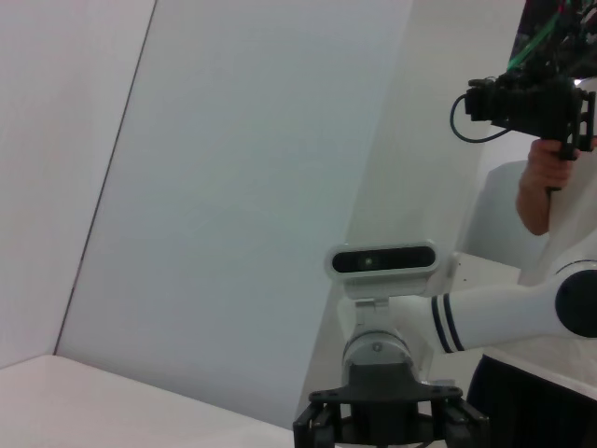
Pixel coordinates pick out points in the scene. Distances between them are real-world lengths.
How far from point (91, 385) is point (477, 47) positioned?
1.607 metres

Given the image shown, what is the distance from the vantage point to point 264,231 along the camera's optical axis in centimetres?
91.0

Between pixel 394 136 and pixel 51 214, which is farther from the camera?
pixel 394 136

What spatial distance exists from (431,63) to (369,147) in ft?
3.557

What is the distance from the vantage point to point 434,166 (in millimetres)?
1847

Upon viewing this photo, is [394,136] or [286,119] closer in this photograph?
[286,119]

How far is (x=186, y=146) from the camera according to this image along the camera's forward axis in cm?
92.3

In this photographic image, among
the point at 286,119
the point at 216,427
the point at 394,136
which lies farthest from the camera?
the point at 394,136

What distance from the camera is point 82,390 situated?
0.762 meters

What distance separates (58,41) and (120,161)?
24.8 cm

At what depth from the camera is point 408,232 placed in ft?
5.997

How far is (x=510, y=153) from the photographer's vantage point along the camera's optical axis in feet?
11.231

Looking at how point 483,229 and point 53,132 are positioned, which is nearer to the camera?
point 53,132

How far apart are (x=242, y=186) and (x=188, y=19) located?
288 millimetres

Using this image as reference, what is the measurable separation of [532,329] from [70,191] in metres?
0.631

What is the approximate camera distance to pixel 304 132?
0.923 meters

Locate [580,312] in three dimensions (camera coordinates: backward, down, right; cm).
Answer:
(-55.4, 8.3, 27.8)

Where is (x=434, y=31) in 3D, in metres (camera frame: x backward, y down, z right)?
(-1.881, -0.642, 0.465)

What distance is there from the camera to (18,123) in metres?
0.668

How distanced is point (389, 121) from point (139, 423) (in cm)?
139.3

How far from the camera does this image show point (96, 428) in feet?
2.161

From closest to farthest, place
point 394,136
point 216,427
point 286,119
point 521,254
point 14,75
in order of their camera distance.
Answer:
point 14,75 → point 216,427 → point 286,119 → point 394,136 → point 521,254

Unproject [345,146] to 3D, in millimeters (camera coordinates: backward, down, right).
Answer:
(-922, -131, 86)
